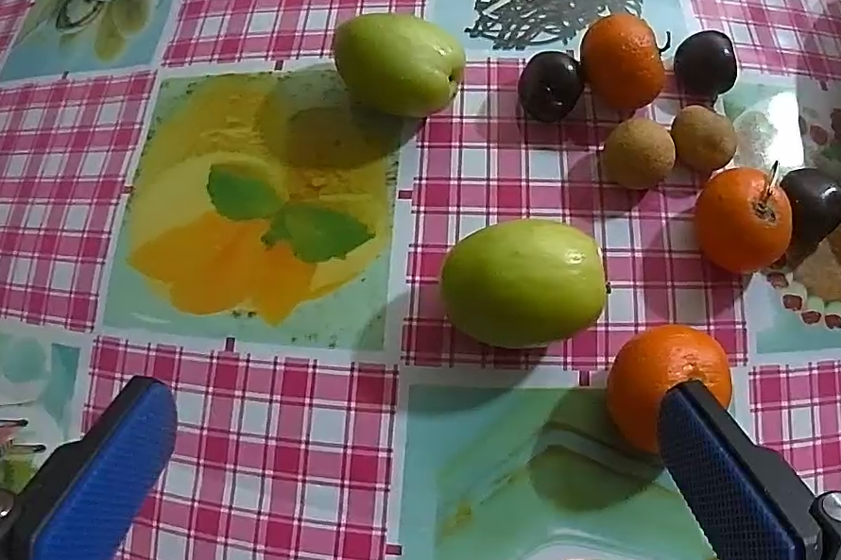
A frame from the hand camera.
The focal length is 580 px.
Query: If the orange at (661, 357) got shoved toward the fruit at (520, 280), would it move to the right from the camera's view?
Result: no
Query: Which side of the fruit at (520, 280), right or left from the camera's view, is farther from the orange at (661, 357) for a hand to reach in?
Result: left
